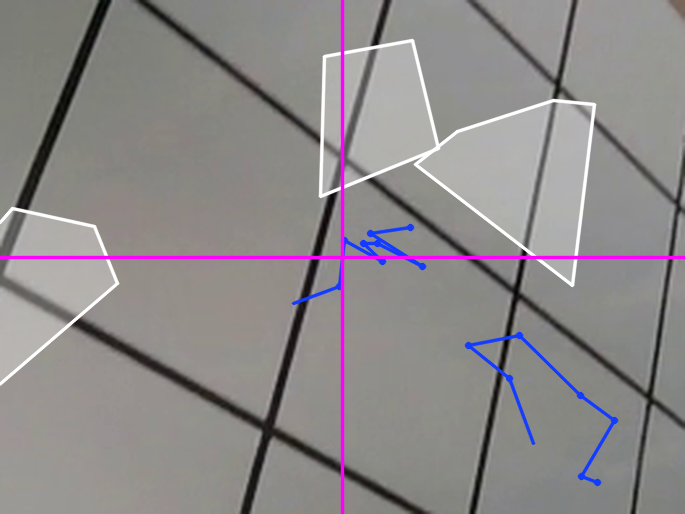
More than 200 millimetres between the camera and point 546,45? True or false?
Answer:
true
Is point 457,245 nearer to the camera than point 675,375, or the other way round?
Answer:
point 457,245
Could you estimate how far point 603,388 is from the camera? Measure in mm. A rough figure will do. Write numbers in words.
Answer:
four hundred forty-seven millimetres
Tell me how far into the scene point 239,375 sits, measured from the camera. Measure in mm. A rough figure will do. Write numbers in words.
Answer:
three hundred nine millimetres
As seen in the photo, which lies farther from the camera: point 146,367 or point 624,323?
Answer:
point 624,323
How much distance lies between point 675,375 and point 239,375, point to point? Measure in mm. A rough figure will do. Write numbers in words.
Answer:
two hundred fifty-seven millimetres
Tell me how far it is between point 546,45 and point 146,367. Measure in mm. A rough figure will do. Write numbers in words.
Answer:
two hundred fifty-three millimetres
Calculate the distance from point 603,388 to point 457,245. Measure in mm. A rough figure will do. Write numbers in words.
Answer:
one hundred two millimetres
